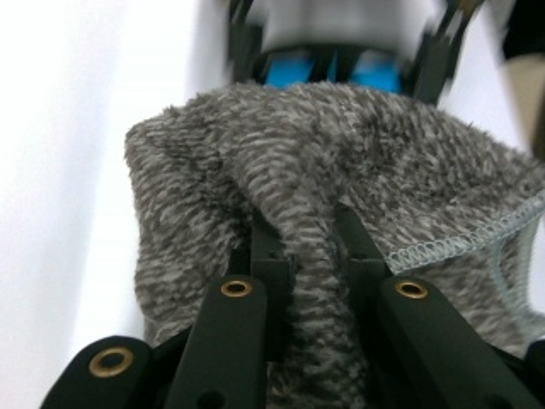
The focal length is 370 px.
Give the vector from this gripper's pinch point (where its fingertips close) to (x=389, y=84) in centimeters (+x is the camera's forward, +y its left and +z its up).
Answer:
(2.9, -3.7, 5.4)

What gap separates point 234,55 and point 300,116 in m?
0.08

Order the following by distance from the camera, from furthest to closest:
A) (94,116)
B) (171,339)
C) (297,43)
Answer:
(94,116), (297,43), (171,339)

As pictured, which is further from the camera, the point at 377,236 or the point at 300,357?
the point at 377,236

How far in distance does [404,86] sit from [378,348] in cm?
11.8

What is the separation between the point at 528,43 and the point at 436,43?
0.35m

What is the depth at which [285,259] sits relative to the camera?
0.07m

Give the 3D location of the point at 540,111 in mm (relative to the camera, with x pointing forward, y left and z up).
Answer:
(267, -193, 67)

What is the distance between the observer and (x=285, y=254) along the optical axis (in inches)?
3.01

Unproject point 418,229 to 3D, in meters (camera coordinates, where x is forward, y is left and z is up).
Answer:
(0.092, -0.036, -0.006)

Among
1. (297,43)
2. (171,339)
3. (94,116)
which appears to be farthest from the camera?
(94,116)

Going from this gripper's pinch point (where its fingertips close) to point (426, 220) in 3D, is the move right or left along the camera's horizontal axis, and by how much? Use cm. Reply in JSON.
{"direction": "right", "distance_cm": 3.1}

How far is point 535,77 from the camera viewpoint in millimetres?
278

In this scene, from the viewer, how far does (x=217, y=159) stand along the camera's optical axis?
95 millimetres

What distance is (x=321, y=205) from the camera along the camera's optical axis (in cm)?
8.6

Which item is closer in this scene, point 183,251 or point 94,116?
point 183,251

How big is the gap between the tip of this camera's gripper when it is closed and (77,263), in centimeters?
10.6

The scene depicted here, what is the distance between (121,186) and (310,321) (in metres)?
0.13

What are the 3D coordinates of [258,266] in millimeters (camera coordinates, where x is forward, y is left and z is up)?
(73, 3, -12)

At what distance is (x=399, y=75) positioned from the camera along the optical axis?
0.480 ft

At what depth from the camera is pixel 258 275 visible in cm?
7.4

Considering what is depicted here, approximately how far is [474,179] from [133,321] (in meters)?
0.13

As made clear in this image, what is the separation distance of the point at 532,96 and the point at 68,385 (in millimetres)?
328

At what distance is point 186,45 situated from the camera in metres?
0.20

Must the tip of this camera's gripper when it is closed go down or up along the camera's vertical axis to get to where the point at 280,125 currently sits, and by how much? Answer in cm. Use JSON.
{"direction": "up", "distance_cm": 2.7}

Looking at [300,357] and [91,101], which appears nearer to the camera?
[300,357]

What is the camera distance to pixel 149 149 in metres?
0.10
